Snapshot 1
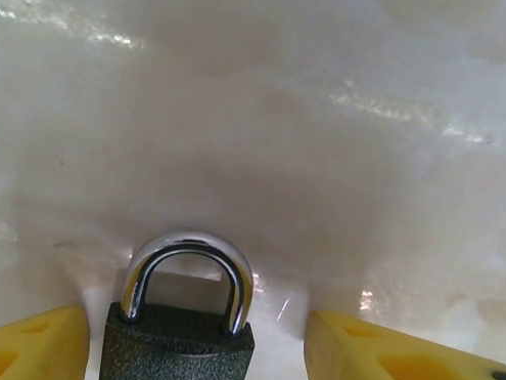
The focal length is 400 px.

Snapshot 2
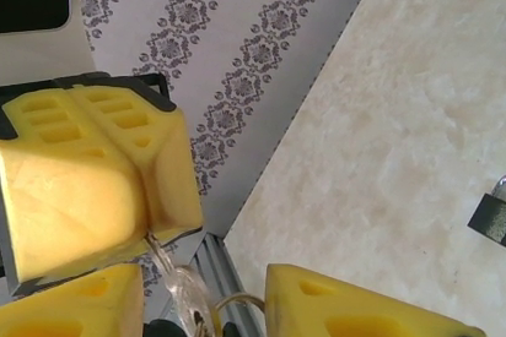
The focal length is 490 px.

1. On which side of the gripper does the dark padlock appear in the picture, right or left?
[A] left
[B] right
B
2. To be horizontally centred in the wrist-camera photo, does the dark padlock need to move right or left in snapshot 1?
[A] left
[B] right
B
